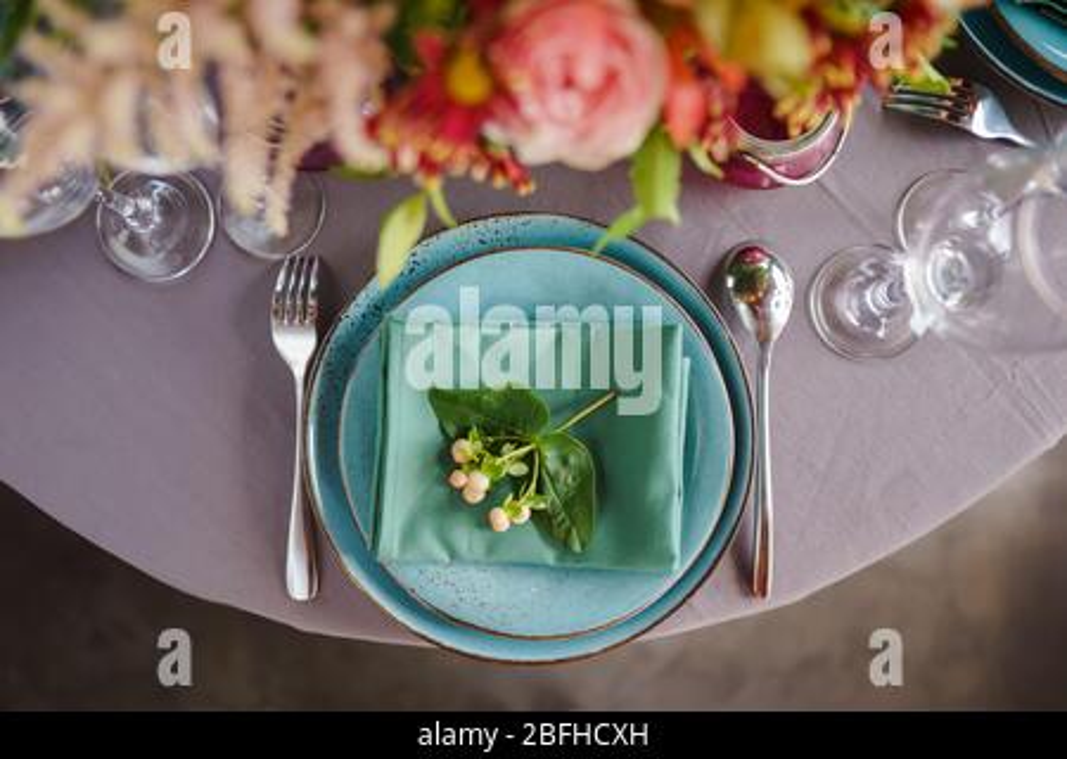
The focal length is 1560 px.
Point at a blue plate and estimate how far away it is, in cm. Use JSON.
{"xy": [349, 356], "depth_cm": 93.0}
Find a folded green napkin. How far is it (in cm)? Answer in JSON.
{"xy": [605, 435], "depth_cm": 91.1}
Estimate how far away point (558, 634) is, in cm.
91.2
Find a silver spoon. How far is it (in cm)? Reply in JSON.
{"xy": [767, 323], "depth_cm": 94.9}
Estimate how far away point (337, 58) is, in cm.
63.5
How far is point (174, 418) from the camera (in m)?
0.955
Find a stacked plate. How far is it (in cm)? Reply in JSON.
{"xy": [529, 589], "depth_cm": 91.7}
